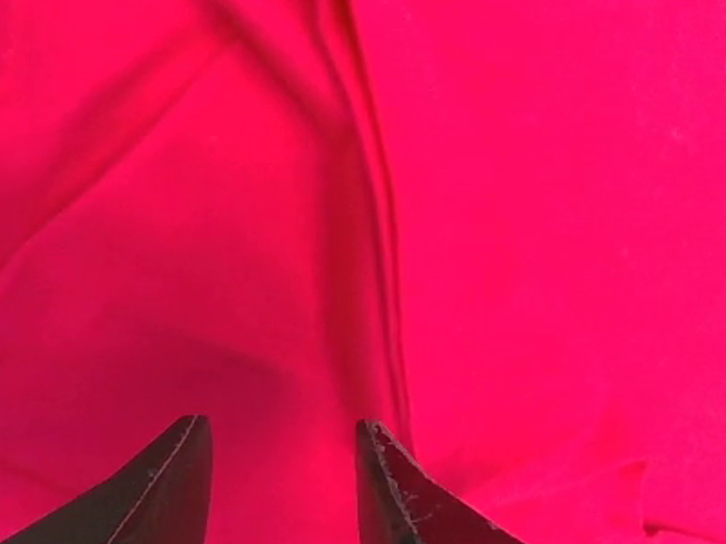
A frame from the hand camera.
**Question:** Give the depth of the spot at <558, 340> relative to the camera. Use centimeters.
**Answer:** About 20.0cm from the camera.

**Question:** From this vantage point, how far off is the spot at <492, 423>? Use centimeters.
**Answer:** Depth: 19.4cm.

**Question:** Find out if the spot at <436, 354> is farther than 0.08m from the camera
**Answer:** Yes

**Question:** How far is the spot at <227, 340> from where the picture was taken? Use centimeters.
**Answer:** 16.8cm or so.

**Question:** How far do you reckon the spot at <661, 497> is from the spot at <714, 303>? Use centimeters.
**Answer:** Best guess: 6.4cm.

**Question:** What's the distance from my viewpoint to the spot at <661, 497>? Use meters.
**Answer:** 0.228m or so.

